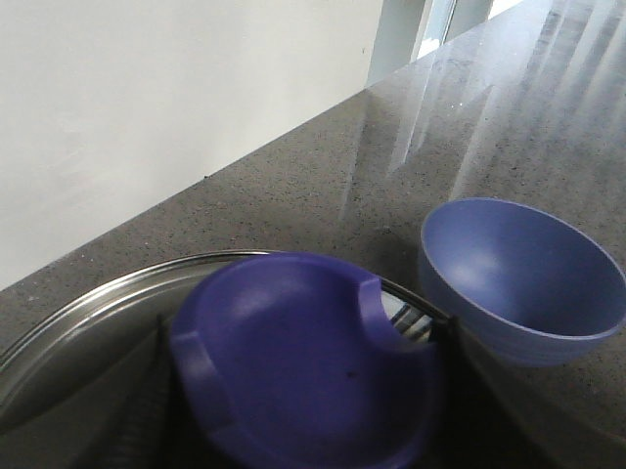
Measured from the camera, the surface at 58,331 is 16.1 cm away.
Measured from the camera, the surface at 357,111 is 68.9 cm away.
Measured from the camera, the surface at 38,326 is 15.8 cm away.
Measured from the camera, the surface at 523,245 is 40.3 cm away.
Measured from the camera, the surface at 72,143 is 34.8 cm away.
